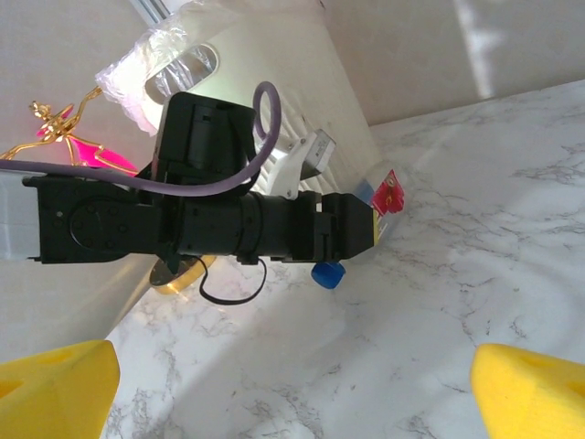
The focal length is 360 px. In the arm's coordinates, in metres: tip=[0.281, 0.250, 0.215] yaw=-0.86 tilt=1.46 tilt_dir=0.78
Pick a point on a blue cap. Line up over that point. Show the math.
Blue cap: at (327, 274)
Where the gripper would land: below the image
Error right in the image ≈ -0.052 m
Error up in the image ≈ 0.207 m
Image right, in the arm's axes = (cos(yaw), sin(yaw)) = (cos(-0.86), sin(-0.86)) = (0.652, -0.758)
Image up, in the arm's axes = (-sin(yaw), cos(yaw)) = (0.758, 0.652)
Move = error right × image right + error up × image up = -0.052 × (0.652, -0.758) + 0.207 × (0.758, 0.652) = (0.123, 0.174) m
New position = tip + move = (0.281, 0.250) + (0.123, 0.174) = (0.404, 0.424) m
Length of the move = √(0.123² + 0.174²) = 0.213 m
Lined up before moving (within 0.02 m)? 0.213 ≥ 0.02, so no
